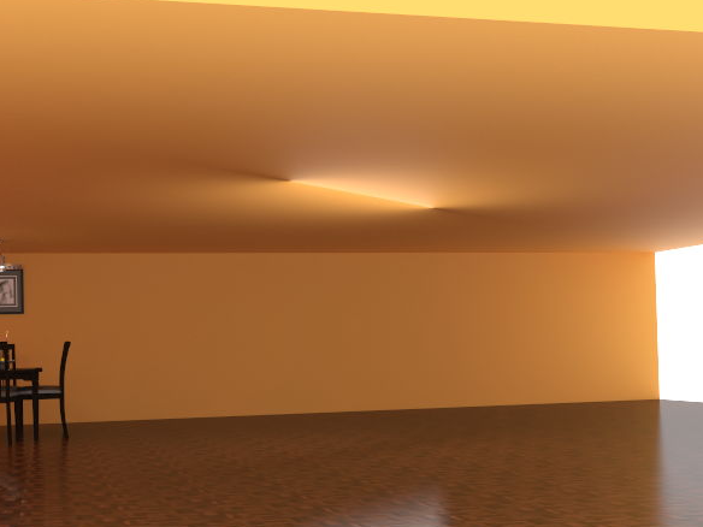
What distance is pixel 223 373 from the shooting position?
11102 mm

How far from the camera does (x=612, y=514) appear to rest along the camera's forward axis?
423 cm

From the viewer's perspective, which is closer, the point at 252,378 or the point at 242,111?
the point at 242,111

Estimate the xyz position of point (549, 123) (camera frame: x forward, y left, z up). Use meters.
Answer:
(5.06, -0.92, 0.65)

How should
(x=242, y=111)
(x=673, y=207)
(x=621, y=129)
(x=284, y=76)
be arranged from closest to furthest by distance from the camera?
(x=284, y=76), (x=242, y=111), (x=621, y=129), (x=673, y=207)

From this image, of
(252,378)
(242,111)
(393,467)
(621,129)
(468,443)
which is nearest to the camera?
(242,111)

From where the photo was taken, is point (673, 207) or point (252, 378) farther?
point (252, 378)

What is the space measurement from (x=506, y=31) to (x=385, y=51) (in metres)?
0.43

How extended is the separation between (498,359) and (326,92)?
26.4ft

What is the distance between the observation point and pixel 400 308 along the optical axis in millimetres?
11696

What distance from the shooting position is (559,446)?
7.02m

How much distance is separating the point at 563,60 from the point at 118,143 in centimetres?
231

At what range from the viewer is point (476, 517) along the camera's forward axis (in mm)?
4207

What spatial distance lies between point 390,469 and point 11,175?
8.90 feet

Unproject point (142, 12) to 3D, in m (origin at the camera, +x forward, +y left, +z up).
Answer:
(3.25, 0.63, 0.76)

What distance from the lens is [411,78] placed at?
4145 millimetres

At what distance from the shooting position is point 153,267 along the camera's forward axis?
11.0 meters

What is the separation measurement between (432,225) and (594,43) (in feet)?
17.9

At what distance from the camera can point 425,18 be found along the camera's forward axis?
3399 millimetres

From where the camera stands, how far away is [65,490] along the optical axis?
17.5ft

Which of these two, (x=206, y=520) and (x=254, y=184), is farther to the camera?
(x=254, y=184)

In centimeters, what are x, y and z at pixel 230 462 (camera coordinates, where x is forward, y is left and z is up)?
(648, 74, -122)

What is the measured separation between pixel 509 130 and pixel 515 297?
706 cm
